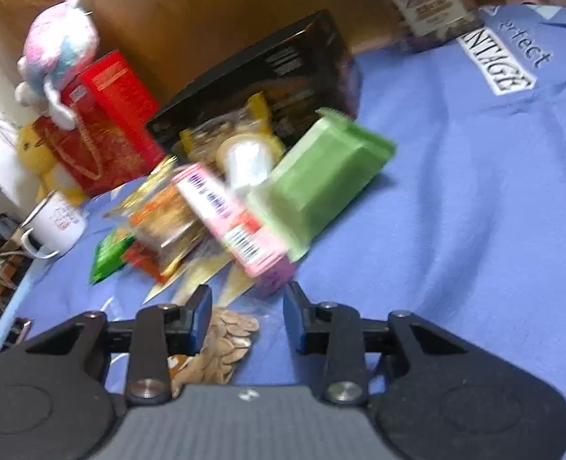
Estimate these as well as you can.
Query: Tell me the distance between the camera and the surface at column 175, row 15.
A) 223 millimetres B) 405 millimetres
Result: B) 405 millimetres
Query: How far off is the surface at column 297, row 237 from whoever took this picture?
A) 185 millimetres B) 267 millimetres
Result: A) 185 millimetres
Query: I need the actual distance from the surface at column 72, row 92 to the surface at column 432, row 54, not the on-screen one.
A) 1797 millimetres B) 1156 millimetres C) 479 millimetres D) 744 millimetres
Result: C) 479 millimetres
